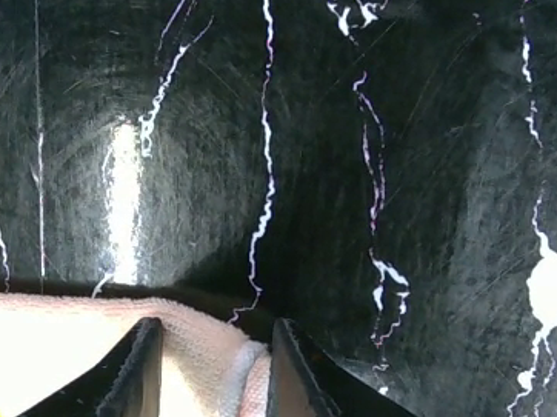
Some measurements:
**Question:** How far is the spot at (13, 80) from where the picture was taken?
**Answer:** 14.4 cm

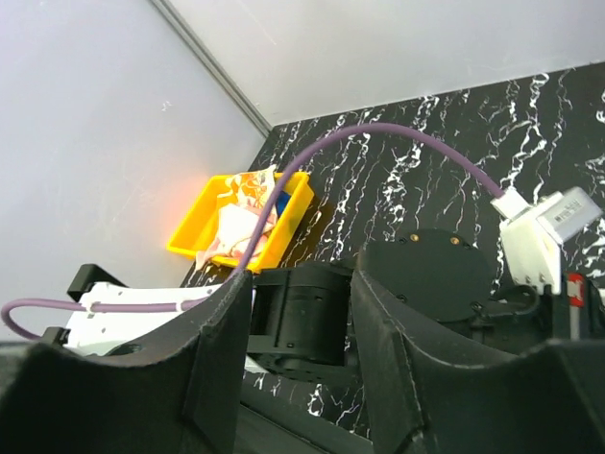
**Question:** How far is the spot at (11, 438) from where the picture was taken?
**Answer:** 3.3 cm

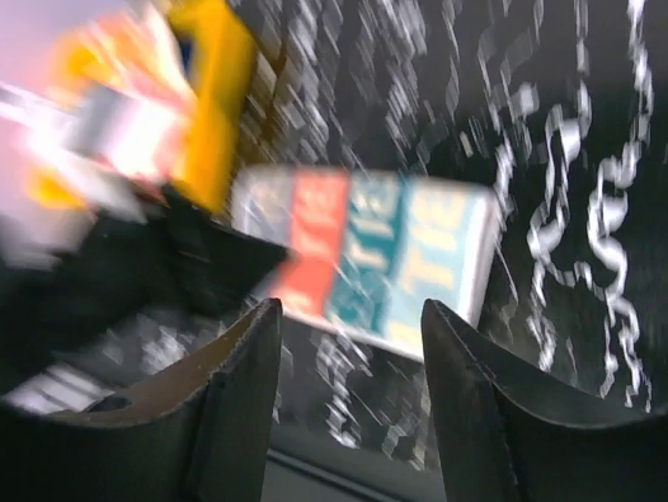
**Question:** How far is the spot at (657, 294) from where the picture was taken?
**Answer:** 30.3 cm

